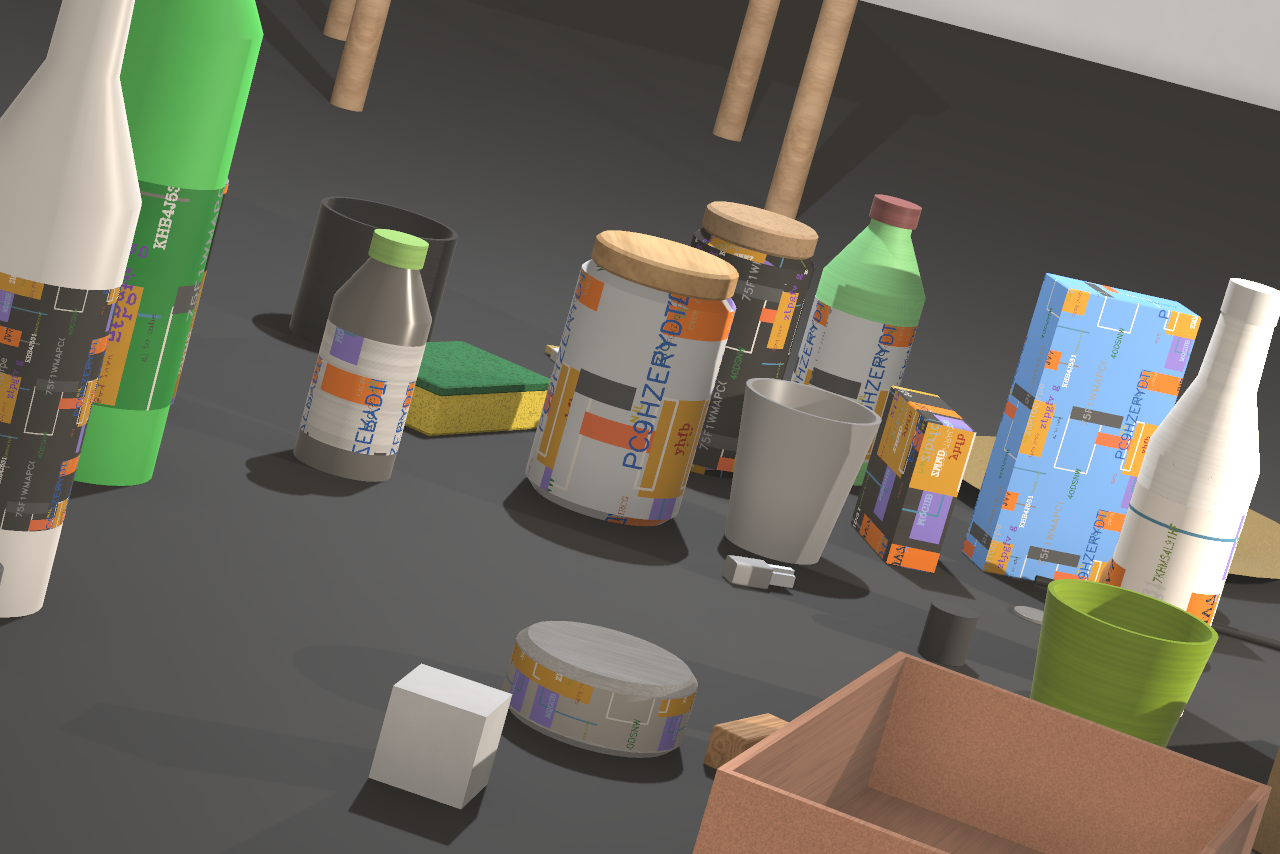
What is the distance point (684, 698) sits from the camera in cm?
170.4

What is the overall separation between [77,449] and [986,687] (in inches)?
16.52

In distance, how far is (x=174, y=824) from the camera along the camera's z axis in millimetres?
1465

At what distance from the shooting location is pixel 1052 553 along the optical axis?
222.3cm

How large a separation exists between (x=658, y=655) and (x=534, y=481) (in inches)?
14.91

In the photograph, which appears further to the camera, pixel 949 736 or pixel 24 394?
pixel 949 736

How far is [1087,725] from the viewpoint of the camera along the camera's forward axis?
1.703 metres

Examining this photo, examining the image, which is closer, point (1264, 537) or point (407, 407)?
point (407, 407)

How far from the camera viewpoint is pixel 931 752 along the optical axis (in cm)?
173.0

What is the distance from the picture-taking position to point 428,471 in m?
2.091

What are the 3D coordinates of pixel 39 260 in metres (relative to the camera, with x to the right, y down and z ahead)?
(-0.253, -0.070, 1.605)

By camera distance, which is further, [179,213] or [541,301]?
[541,301]

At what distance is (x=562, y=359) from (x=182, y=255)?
29.1cm

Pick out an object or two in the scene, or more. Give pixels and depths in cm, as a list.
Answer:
- bottle [1201,466]: 197.2 cm

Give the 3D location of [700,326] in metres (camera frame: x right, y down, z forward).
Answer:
(0.033, -0.055, 2.069)

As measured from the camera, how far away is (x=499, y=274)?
2.675 metres

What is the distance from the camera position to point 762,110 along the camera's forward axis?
12.660 feet

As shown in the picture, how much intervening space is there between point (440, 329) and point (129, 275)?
1.971 feet
